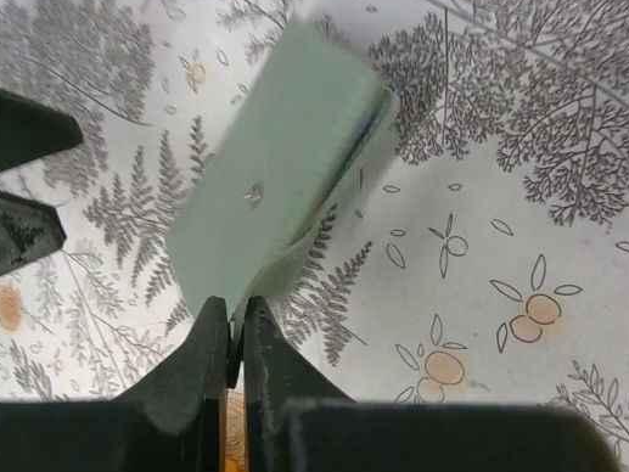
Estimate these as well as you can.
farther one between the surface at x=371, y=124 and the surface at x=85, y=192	the surface at x=85, y=192
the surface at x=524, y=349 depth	6.8 in
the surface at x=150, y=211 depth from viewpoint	9.6 in
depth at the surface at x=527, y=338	6.8 in
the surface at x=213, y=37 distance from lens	8.8 in
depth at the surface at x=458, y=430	1.3 in
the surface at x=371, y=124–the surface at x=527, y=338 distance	3.3 in
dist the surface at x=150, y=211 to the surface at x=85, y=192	1.9 in
